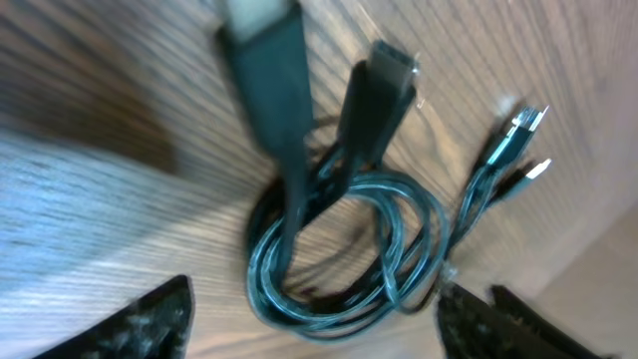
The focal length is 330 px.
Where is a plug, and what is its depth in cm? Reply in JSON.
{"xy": [510, 141], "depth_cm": 20.9}
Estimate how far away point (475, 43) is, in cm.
14.5
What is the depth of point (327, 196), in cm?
14.6
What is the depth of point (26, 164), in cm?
8.4
